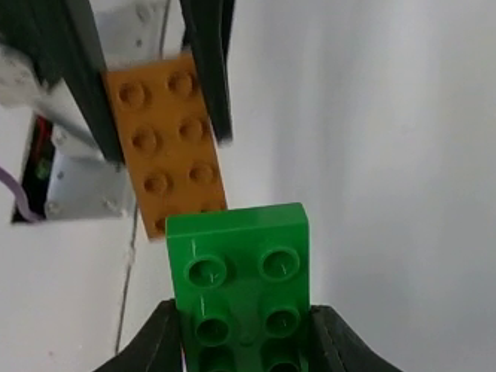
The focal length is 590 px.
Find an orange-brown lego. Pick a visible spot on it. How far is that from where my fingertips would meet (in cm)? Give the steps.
Where the fingertips would meet: pixel (248, 318), depth ≈ 14.9 cm
Orange-brown lego: pixel (157, 103), depth ≈ 19.5 cm
Ahead = object depth − fingertip depth = 19.5 − 14.9 = 4.6 cm
Right of the fingertips ≈ -3.1 cm
Down from the fingertips ≈ -6.5 cm
Straight-line distance = √(ahead² + right² + down²) = √(4.6² + (-3.1)² + (-6.5)²) = 8.5 cm
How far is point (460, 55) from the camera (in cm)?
39.7
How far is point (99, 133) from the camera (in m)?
0.19
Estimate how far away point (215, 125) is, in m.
0.20
